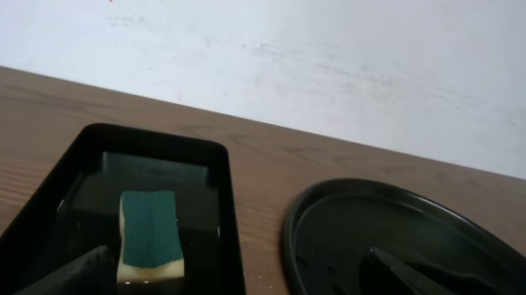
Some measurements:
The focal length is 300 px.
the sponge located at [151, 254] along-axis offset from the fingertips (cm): 11.6
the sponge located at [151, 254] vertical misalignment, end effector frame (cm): down by 11.0
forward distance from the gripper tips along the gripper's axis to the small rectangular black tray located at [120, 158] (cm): 28.7
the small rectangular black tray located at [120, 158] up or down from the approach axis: down
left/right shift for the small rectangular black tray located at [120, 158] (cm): left by 16.0
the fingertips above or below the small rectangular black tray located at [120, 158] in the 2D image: below
